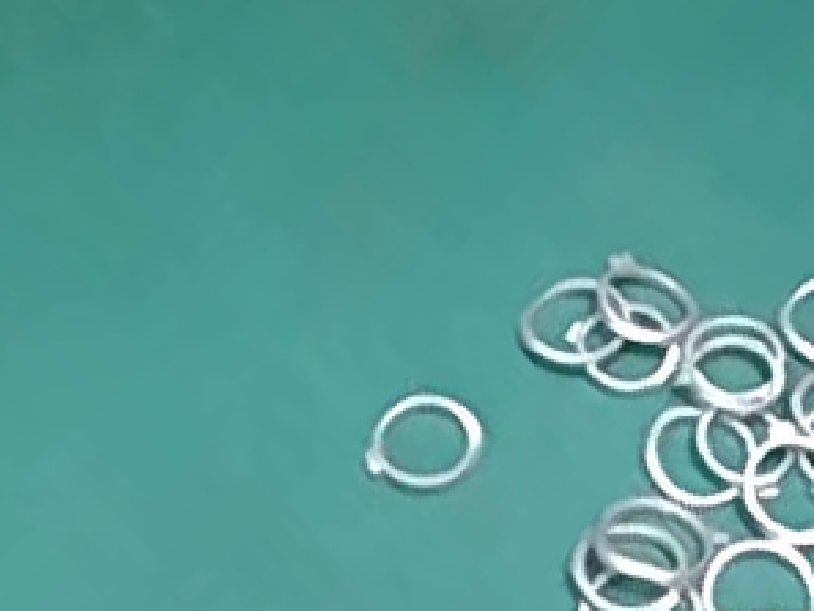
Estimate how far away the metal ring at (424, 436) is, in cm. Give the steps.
Edges: (365, 444), (486, 444)
Physical span ≈ 2.3 cm
Span in pixels = 486 - 365 = 121 px
Focal length ≈ 1770 px
Distance = focal length * physical span / span in pixels = 1770 * 2.3 / 121 = 33.6 cm
